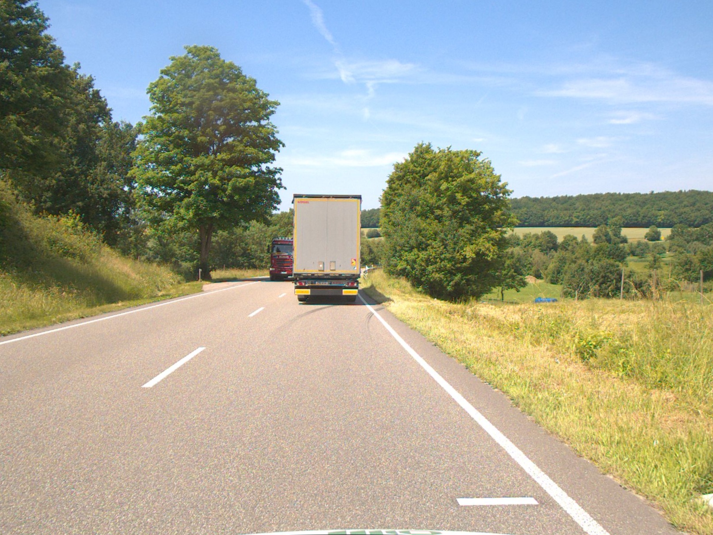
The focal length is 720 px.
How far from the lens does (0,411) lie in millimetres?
7268

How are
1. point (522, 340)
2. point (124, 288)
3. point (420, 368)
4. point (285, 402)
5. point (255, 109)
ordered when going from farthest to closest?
point (255, 109) > point (124, 288) > point (522, 340) > point (420, 368) > point (285, 402)

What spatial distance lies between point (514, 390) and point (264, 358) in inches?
179

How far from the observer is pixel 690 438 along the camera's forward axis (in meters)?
5.68

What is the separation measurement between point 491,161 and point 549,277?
45.5m

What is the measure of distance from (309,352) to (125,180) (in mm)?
53711

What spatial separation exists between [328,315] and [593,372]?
1122 cm

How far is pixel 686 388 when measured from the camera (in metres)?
8.48

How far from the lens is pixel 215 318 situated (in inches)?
759

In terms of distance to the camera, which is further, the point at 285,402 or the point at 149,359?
the point at 149,359

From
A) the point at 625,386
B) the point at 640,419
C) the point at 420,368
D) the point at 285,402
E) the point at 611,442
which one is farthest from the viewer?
the point at 420,368

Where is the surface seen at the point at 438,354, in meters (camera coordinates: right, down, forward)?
(1.40, 1.41, 12.29)

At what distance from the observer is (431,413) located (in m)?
7.38

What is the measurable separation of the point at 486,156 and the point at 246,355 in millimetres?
45812

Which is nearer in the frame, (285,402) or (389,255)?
(285,402)

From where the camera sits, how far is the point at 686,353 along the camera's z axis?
889 cm

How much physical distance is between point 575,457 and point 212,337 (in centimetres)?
993

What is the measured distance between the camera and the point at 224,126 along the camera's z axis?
58848 mm

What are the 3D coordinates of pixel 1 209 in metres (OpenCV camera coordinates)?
(-16.19, -2.52, 32.56)

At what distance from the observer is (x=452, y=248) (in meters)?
52.2

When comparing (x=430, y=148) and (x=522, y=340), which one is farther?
(x=430, y=148)

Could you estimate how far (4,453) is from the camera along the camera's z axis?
5.73 meters

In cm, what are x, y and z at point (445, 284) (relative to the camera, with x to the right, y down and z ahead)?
(642, 117, 5210)
